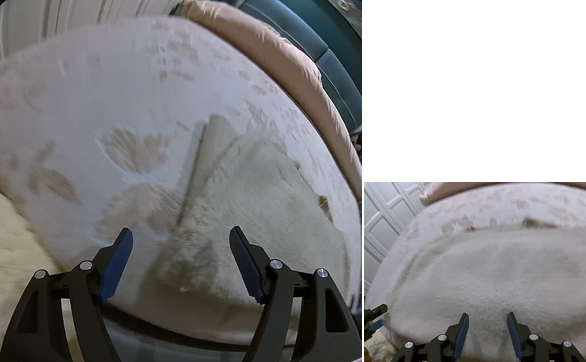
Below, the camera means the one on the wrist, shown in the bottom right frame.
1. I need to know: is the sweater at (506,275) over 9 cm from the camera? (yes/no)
yes
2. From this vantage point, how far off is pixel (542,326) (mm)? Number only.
118
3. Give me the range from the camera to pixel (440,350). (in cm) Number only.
6
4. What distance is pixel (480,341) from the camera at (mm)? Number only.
139
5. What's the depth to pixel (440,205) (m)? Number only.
0.63
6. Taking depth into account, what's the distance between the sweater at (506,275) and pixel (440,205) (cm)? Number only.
68
